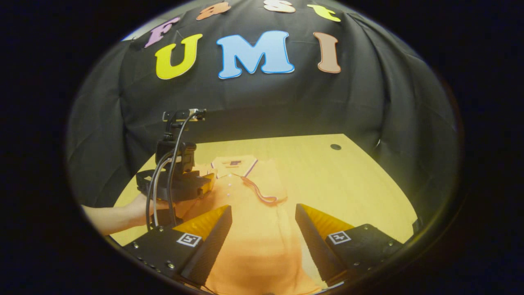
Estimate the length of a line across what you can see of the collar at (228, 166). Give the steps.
Actual size ≈ 14.9 cm
Edge pixels: (213, 168), (254, 165)
Size in the image = √((254 - 213)² + (168 - 165)²) = 41 px
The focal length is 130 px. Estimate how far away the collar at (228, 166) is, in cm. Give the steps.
Distance = focal length · actual size / size in the image = 130 · 14.9 / 41 = 47.2 cm
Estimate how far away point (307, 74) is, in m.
0.489
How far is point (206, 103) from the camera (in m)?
0.552
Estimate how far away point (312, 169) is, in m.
0.422
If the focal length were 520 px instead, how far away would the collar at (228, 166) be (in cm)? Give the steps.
Distance = focal length · actual size / size in the image = 520 · 14.9 / 41 = 189.0 cm
